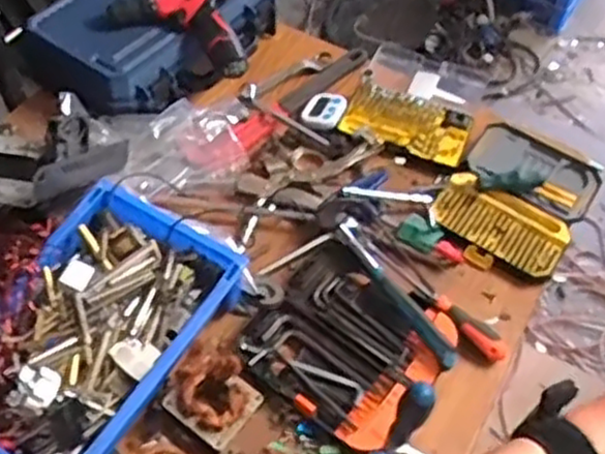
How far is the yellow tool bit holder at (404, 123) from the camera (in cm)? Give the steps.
Edges: (348, 101), (468, 141)
Real size ≈ 19.8 cm
Apparent size = √((468 − 348)² + (141 − 101)²) = 126 px
Focal length ≈ 740 px
Distance from the camera = focal length × real size / apparent size = 740 × 19.8 / 126 = 116.3 cm
